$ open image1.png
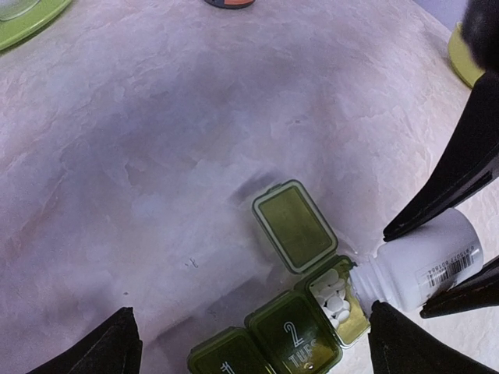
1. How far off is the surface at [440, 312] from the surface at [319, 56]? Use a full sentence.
The straight-line distance between the surface at [319, 56] and the surface at [440, 312] is 20.5 cm.
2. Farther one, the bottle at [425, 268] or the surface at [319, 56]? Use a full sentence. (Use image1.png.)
In terms of distance to the camera, between the bottle at [425, 268] and the surface at [319, 56] the larger belongs to the surface at [319, 56].
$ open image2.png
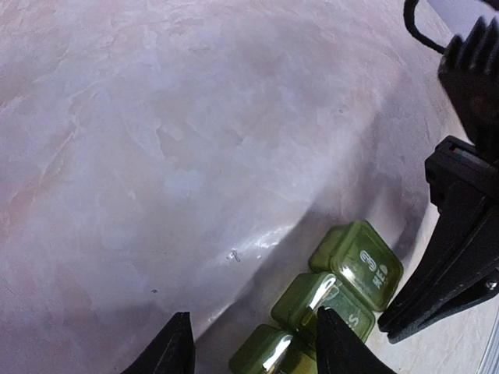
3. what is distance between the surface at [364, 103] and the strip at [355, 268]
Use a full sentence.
The surface at [364, 103] and the strip at [355, 268] are 11.9 cm apart.
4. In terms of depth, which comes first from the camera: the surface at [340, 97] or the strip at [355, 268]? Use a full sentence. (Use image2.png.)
Comparing the surface at [340, 97] and the strip at [355, 268], the smaller distance from the camera belongs to the strip at [355, 268].
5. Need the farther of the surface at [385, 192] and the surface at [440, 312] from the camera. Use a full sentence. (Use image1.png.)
Seen from the camera, of the surface at [385, 192] and the surface at [440, 312] the further one is the surface at [385, 192].
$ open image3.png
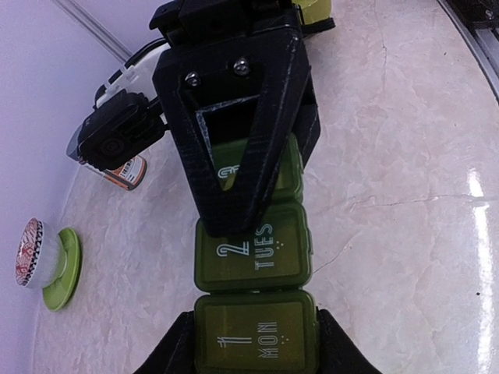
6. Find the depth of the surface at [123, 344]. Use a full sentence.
Seen from the camera, the surface at [123, 344] lies at a depth of 25.9 cm.
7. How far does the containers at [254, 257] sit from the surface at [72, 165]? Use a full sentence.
Measured in 3D, the distance from the surface at [72, 165] to the containers at [254, 257] is 62.3 cm.
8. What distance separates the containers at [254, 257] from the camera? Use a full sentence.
The range from the camera to the containers at [254, 257] is 8.7 cm.
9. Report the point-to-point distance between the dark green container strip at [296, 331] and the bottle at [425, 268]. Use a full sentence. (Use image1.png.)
The dark green container strip at [296, 331] and the bottle at [425, 268] are 5.7 cm apart.
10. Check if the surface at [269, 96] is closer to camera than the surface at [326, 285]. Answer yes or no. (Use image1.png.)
no
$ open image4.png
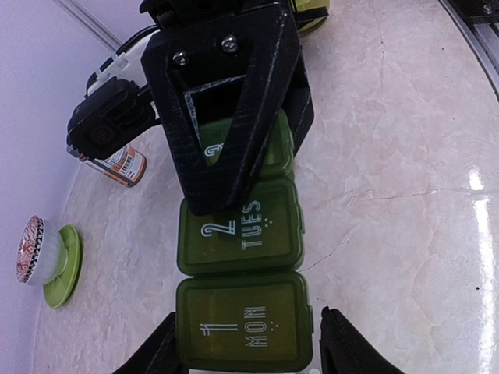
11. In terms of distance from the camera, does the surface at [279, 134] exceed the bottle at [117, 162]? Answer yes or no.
no
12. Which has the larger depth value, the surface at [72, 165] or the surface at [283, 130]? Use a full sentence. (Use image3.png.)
Looking at the surface at [72, 165] and the surface at [283, 130], the one further back is the surface at [72, 165].
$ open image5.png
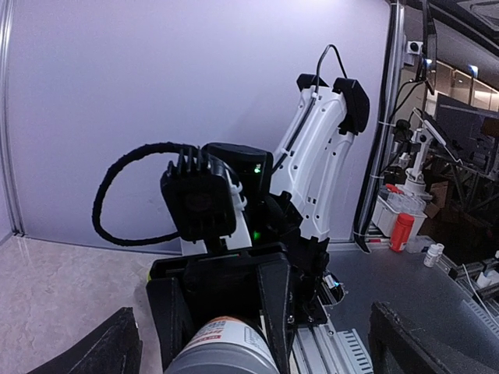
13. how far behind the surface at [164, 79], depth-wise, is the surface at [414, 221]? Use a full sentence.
Along the optical axis, the surface at [414, 221] is offset behind the surface at [164, 79] by 18.9 cm.
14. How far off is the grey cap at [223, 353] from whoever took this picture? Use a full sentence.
From where the picture was taken, the grey cap at [223, 353] is about 8.6 cm away.
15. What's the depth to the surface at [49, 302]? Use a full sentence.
The surface at [49, 302] sits 39.7 cm from the camera.
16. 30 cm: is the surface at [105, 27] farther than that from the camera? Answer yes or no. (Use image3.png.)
yes
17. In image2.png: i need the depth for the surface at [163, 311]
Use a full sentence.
The estimated depth of the surface at [163, 311] from the camera is 9.8 cm.
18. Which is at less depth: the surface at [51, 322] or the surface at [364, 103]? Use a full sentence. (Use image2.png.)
Of the surface at [364, 103] and the surface at [51, 322], the one nearer the lens is the surface at [51, 322].
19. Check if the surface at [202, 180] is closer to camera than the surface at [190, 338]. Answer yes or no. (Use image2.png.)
no
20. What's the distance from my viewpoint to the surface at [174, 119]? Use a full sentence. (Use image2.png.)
The surface at [174, 119] lies at roughly 11.9 cm from the camera.
